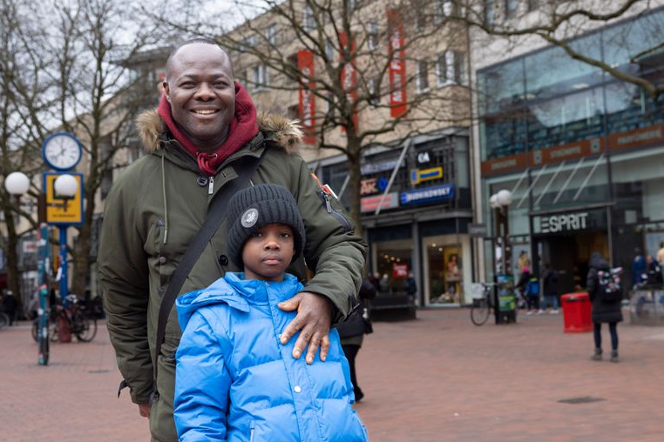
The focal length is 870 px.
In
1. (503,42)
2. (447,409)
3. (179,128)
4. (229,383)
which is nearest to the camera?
(229,383)

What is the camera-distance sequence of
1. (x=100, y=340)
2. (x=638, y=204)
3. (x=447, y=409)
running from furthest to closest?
(x=638, y=204)
(x=100, y=340)
(x=447, y=409)

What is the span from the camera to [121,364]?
9.24 ft

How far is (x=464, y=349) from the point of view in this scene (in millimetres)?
16088

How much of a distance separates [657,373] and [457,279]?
23.9 metres

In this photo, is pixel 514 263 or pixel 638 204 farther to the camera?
pixel 514 263

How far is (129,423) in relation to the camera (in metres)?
8.73

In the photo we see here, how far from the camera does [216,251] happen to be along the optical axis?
2.57 metres

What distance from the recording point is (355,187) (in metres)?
24.0

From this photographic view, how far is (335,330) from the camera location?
2501mm

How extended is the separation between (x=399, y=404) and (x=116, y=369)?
21.1 feet

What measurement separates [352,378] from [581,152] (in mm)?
22340

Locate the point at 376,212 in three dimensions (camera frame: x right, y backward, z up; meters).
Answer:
(1.96, -37.86, 0.36)

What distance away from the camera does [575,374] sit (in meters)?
11.4

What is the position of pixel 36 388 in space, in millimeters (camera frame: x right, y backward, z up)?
(-4107, -12011, -2329)

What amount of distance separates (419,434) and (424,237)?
94.2 ft

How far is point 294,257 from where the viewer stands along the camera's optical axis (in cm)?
256

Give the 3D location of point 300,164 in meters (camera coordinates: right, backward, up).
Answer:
(-0.10, -2.82, 0.18)

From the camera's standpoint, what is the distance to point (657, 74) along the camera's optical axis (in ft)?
88.7

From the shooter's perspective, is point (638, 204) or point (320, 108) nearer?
point (638, 204)

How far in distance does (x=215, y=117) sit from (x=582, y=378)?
9221mm

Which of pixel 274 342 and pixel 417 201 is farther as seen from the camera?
pixel 417 201

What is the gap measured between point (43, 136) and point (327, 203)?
3100 cm
